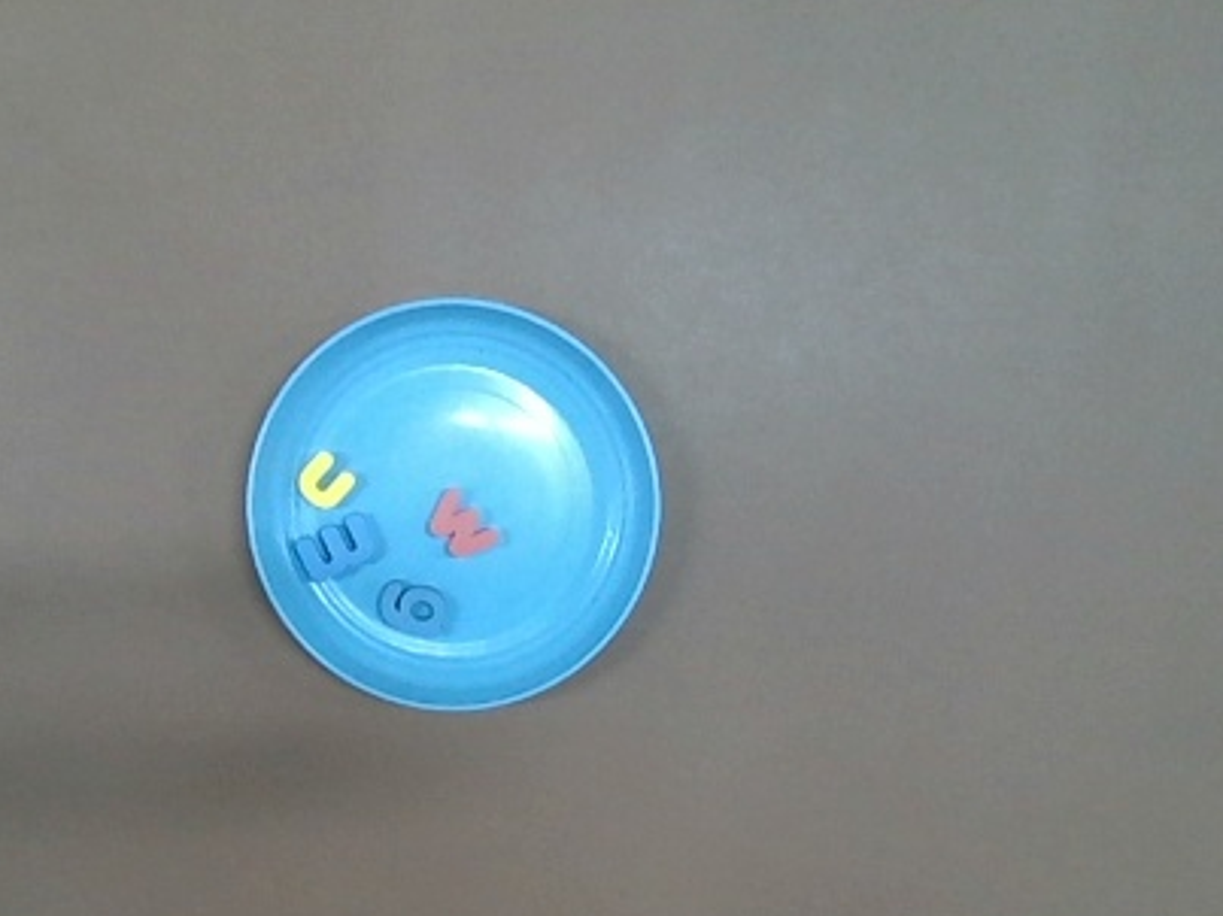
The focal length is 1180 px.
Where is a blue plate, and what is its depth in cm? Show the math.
Position in the image: (541, 404)
Opposite edges: (244, 505), (663, 505)
Span in the image = 663 − 244 = 419 px
Physical span ≈ 20.0 cm
Depth = focal length × physical span / span in the image = 1180 × 20.0 / 419 = 56.3 cm
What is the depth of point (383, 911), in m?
0.62
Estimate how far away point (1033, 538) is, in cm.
57.4
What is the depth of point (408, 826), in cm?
61.6
